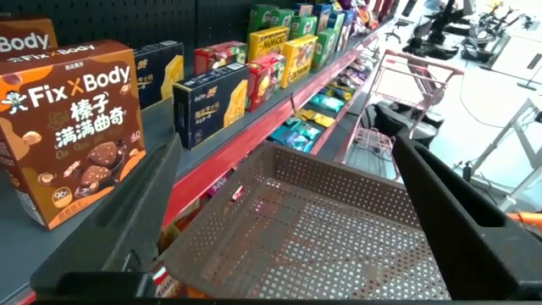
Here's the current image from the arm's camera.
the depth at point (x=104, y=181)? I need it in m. 0.342 meters
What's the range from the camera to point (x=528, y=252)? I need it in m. 0.067 meters
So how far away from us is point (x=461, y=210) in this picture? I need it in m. 0.079 meters
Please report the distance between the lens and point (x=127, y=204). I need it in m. 0.085 meters
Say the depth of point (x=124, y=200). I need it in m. 0.087 meters
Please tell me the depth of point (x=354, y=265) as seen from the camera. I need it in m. 0.524 meters
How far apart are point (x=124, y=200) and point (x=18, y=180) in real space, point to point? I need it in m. 0.265 meters
